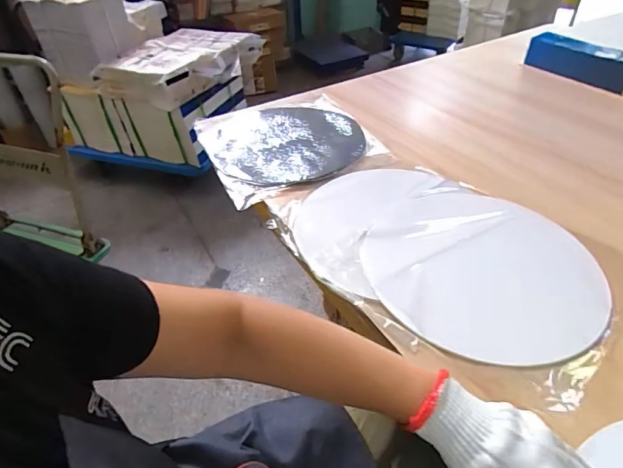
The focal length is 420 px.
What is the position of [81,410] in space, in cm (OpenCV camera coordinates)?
(-14.4, 11.1, 26.3)

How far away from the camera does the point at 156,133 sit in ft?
6.230

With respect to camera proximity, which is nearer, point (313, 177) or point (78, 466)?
point (78, 466)

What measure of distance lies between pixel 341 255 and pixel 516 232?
0.243 meters

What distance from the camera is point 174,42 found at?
193.6 centimetres

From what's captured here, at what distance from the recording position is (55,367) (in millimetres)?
247

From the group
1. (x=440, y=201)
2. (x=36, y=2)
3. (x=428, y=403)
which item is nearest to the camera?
(x=428, y=403)

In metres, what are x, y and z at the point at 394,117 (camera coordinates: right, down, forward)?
(0.185, -0.259, 0.941)

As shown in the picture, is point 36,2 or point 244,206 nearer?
point 244,206

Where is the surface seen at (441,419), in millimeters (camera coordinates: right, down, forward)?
(103, 147, 336)

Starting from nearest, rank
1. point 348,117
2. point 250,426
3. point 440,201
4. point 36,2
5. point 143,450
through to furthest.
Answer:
point 143,450 < point 250,426 < point 440,201 < point 348,117 < point 36,2

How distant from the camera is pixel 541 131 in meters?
0.825

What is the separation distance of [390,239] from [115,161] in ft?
6.053

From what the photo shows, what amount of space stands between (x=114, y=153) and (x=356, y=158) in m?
1.675

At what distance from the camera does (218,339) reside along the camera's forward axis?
0.379m

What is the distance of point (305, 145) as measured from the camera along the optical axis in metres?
0.816

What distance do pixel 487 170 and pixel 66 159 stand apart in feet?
4.426

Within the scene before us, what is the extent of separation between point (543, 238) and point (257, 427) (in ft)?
1.501

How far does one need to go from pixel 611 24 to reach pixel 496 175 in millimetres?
814

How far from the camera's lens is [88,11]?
5.688ft

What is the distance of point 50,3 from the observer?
5.538 ft

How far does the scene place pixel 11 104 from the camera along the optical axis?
2.286m

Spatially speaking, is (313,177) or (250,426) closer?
(250,426)
